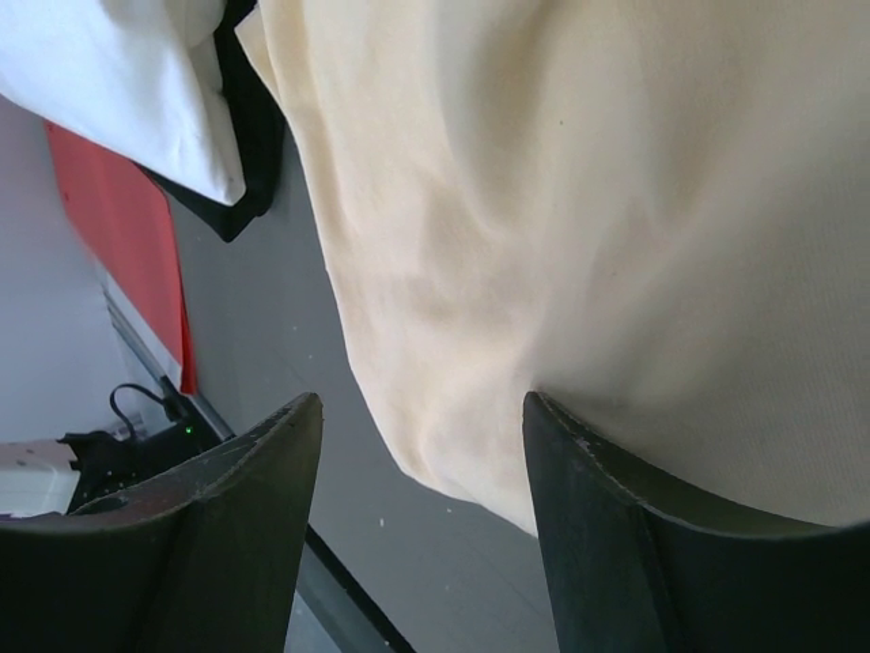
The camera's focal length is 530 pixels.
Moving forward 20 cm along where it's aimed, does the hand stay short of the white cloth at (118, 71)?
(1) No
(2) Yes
1
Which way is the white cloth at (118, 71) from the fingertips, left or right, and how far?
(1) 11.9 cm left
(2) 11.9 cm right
1
